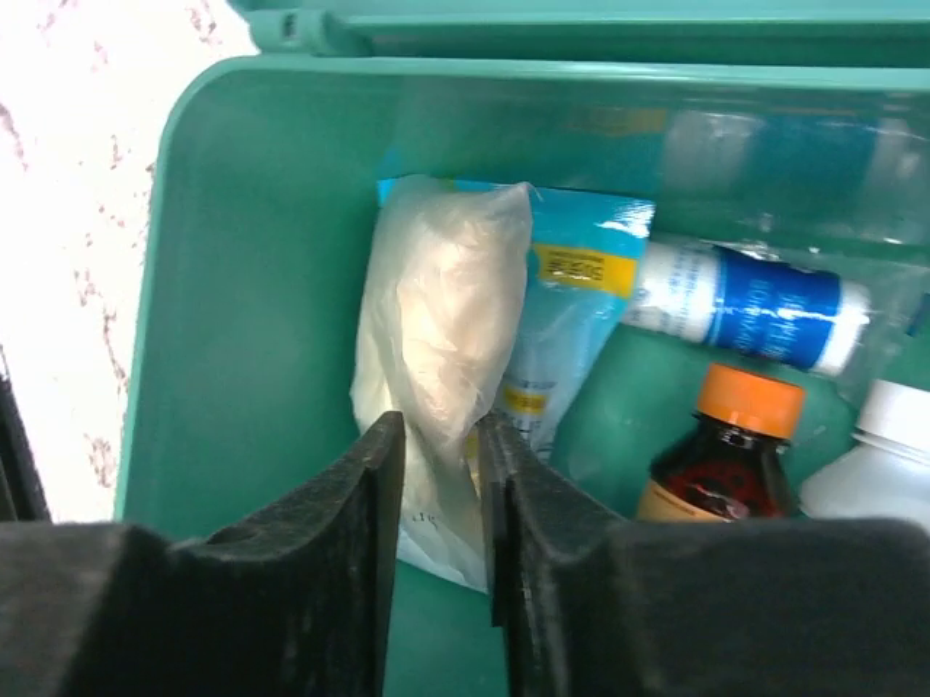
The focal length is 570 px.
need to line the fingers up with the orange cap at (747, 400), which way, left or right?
Right
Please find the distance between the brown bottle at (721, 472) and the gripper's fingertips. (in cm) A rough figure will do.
8 centimeters
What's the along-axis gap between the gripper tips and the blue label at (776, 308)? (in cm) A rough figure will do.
3 centimeters
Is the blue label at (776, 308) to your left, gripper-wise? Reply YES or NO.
NO
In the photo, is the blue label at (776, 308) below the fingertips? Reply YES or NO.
NO
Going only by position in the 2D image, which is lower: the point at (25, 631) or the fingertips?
The point at (25, 631)
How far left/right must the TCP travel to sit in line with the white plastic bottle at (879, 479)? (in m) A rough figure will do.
0.12 meters to the right
